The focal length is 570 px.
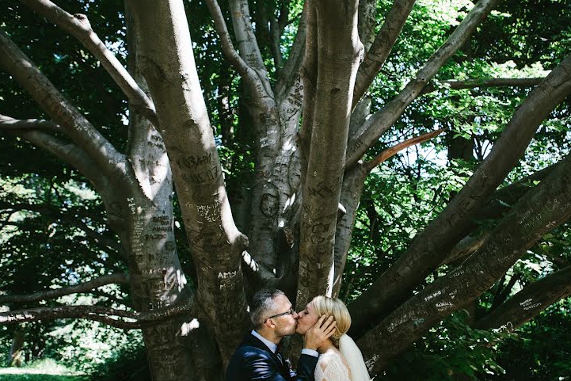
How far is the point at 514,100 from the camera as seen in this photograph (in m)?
9.72

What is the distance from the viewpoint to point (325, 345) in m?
3.75

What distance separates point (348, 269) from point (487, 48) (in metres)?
6.92

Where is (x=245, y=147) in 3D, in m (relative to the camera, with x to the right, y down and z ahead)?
(-0.61, -0.66, 8.85)

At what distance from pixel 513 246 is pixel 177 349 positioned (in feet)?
10.5

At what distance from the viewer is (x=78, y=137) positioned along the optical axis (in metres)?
5.55

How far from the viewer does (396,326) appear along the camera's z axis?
16.0 feet

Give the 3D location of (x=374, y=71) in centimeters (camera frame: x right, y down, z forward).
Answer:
(79, -105, 500)

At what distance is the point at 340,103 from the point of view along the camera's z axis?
3.43 meters

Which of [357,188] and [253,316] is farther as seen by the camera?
[357,188]

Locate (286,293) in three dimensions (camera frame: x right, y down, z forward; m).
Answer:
(0.01, 0.98, 5.39)

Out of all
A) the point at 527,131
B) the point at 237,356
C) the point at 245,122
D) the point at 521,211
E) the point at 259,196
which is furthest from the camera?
the point at 245,122

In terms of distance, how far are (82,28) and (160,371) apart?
10.3 feet

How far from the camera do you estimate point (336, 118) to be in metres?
3.50

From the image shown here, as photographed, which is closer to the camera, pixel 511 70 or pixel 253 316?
pixel 253 316

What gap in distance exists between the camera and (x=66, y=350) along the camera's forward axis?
24.2m

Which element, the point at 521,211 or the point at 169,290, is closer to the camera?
the point at 521,211

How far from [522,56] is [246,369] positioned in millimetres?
11533

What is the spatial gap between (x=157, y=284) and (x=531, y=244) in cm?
337

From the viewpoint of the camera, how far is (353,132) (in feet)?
20.9

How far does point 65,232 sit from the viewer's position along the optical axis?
9478mm

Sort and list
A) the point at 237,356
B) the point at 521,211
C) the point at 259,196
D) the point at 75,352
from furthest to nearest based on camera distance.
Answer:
the point at 75,352 > the point at 259,196 > the point at 521,211 > the point at 237,356

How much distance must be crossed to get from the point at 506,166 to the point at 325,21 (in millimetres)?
2830
